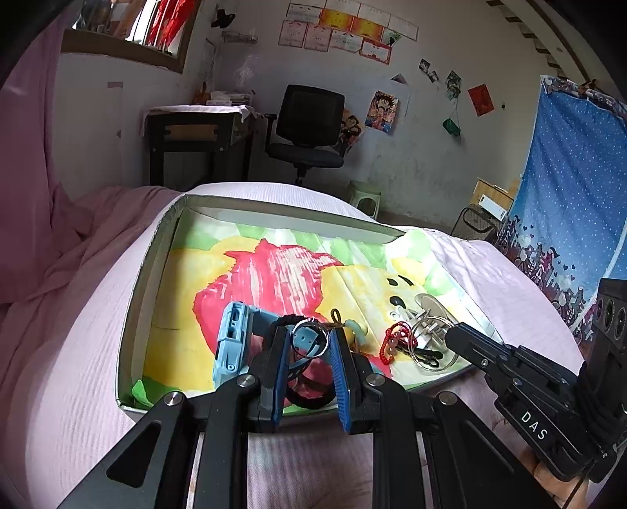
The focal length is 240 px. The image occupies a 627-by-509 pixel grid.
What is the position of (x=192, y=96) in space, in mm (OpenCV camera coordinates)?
(-694, -1053, 1020)

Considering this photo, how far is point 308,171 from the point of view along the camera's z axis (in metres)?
1.984

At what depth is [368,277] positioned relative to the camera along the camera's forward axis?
0.285 meters

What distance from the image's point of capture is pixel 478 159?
196.1 centimetres

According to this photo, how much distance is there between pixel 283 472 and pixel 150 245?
181mm

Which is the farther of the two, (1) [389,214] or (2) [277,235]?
(1) [389,214]

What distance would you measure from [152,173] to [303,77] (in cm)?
148.2

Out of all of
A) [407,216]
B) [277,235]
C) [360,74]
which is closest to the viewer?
[277,235]

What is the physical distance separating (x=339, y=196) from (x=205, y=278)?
2115 mm

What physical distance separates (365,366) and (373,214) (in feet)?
6.129

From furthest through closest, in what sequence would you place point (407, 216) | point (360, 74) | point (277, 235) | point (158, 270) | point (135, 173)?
1. point (407, 216)
2. point (360, 74)
3. point (135, 173)
4. point (277, 235)
5. point (158, 270)

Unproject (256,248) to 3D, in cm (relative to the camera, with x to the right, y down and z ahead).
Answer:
(-5.9, -2.7, 26.3)

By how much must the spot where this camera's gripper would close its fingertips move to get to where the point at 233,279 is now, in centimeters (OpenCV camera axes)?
(-6.8, -2.9, 8.0)

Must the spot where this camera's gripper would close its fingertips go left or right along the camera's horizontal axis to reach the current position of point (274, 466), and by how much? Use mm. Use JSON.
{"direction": "left", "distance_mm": 18}

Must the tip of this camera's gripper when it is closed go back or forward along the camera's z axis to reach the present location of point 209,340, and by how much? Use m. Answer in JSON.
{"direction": "forward", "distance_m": 0.023}

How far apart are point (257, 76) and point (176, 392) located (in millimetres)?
2118

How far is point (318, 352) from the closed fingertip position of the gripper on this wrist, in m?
0.020

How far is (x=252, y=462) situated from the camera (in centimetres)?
9.6

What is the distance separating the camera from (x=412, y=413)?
0.065 metres

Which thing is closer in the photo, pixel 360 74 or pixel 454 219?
pixel 360 74

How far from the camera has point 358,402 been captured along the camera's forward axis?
7.1 cm

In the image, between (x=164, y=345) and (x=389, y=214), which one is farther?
(x=389, y=214)

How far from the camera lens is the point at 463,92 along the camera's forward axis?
1523mm

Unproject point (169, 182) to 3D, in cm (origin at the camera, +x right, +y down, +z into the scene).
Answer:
(-71.0, -45.8, 101.2)

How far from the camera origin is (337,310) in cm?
22.2

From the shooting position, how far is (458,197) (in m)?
2.237

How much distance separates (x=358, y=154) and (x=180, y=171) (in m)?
1.502
